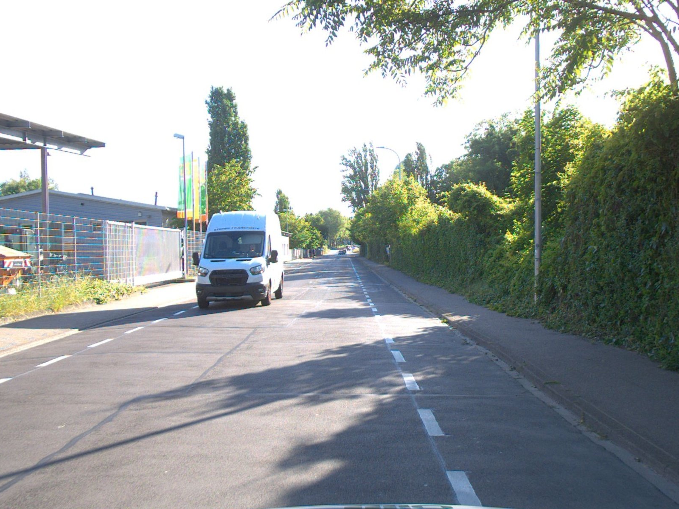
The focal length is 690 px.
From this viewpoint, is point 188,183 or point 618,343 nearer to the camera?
point 618,343

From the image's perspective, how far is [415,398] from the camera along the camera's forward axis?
7311 millimetres

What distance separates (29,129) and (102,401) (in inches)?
653

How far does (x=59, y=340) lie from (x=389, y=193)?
3881 centimetres

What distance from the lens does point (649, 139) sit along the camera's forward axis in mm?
8384

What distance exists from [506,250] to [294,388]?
533 inches

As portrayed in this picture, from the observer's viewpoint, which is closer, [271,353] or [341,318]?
[271,353]

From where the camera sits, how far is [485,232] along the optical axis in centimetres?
2329

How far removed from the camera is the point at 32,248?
1862cm

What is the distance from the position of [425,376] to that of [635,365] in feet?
8.47

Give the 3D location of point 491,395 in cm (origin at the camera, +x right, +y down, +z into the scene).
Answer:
(167, 149, 752)

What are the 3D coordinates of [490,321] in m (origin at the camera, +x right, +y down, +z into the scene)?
(3.20, 1.36, 14.38)

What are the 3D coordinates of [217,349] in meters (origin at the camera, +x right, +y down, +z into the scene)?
(-1.99, 1.48, 11.33)

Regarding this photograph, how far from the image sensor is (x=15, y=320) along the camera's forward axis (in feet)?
55.2

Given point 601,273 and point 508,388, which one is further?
point 601,273

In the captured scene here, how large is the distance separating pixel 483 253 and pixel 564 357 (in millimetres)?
12893

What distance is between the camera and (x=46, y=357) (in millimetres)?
11102

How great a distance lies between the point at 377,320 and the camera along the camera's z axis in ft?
51.5

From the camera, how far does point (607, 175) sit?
10805mm

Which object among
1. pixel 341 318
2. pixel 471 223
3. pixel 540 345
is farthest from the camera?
pixel 471 223

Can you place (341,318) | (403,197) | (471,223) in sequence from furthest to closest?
(403,197) → (471,223) → (341,318)

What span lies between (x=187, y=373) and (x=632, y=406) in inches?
217

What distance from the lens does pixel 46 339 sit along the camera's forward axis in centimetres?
1405
